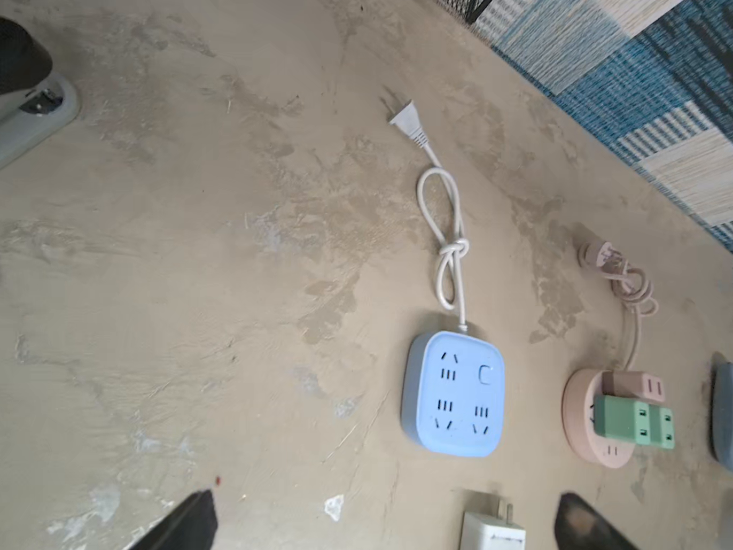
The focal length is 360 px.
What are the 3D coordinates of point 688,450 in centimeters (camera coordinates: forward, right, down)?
(51.1, 47.9, 24.3)

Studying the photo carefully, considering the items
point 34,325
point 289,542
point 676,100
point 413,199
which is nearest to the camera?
point 34,325

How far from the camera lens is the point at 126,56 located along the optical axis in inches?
11.18

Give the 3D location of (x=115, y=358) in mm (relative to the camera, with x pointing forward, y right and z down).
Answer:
(251, -167, 52)

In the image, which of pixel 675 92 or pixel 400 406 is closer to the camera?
pixel 400 406

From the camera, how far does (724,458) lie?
51.5 centimetres

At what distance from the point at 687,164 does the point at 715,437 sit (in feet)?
1.36

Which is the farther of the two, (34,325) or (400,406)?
(400,406)

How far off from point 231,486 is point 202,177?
0.717 ft

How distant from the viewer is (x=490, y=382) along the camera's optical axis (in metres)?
0.34

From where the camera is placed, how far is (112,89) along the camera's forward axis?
0.28 metres

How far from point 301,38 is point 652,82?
484 millimetres

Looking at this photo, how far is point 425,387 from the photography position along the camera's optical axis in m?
0.31

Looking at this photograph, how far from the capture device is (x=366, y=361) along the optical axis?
1.064 ft

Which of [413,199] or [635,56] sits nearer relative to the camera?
[413,199]

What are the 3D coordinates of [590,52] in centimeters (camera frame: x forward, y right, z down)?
(46.4, 30.6, -28.4)

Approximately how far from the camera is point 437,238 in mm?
379

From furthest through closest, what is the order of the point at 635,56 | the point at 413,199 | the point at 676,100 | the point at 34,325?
the point at 676,100 > the point at 635,56 > the point at 413,199 > the point at 34,325

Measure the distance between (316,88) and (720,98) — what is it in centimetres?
56.0

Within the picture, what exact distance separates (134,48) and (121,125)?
63 millimetres

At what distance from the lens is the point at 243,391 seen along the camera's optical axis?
27.9cm

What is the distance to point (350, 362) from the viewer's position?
0.32 m

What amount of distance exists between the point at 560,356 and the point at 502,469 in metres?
0.15
